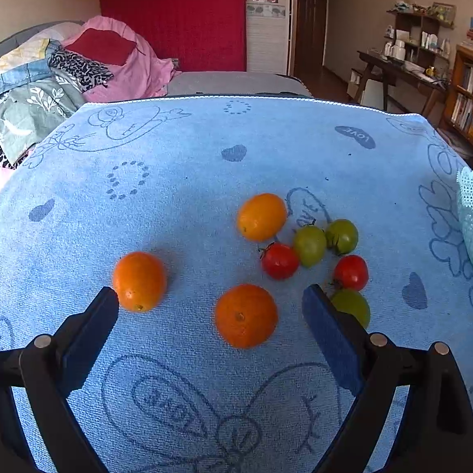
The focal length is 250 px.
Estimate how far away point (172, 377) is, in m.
0.133
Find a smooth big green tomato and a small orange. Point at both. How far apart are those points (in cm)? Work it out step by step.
Smooth big green tomato: pixel (309, 245), depth ~ 17.8 cm
Small orange: pixel (264, 213), depth ~ 19.2 cm
Difference across the image ~ 4.0 cm
Depth difference = 19.2 - 17.8 = 1.4 cm
Distance = sqrt(difference across the image**2 + depth difference**2) = sqrt(4.0**2 + 1.4**2) = 4.2 cm
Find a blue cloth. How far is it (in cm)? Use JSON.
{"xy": [157, 177], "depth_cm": 26.8}
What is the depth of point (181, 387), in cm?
12.9
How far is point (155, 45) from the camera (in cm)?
242.9
